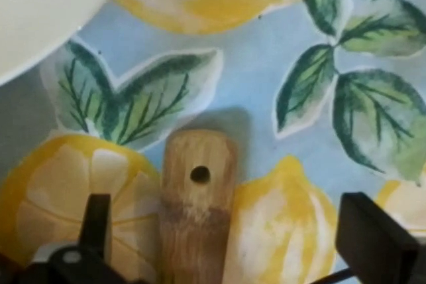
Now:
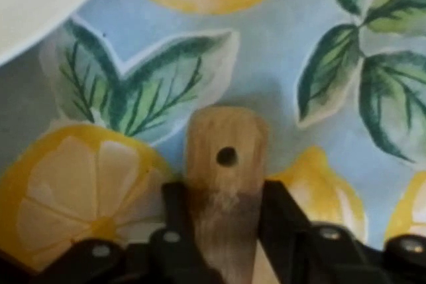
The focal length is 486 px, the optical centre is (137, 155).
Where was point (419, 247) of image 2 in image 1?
on the gripper
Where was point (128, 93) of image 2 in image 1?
[120, 106]
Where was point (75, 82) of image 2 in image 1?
[73, 95]
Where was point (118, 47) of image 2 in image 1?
[112, 63]
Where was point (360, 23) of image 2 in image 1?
[335, 43]
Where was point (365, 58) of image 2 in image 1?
[339, 75]
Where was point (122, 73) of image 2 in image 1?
[116, 88]
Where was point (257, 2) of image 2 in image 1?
[239, 25]
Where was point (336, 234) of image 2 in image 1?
on the gripper
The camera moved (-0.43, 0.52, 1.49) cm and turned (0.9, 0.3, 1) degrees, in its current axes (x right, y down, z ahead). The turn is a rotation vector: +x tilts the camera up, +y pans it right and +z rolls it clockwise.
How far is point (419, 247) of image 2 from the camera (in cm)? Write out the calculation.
In image 1: it moves with the camera, so can't triangulate
Depth by eye ≈ 11.8 cm
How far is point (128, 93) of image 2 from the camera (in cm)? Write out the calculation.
In image 1: (120, 106)
Lens distortion: small
Without the rotation = (120, 106) rotated by (-0.9, -0.3, -1) degrees = (117, 114)
Disparity in y = 114 − 93 = 21 px
Pixels from centre = 114 − 155 = -41 px
Depth = (focal length × move down − pixels from centre × move ahead) / disparity = (486 × 0.52 − (-41) × 1.49) / 21 = (252.72 − (-61.09)) / 21 = 313.81 / 21 = 14.9 cm
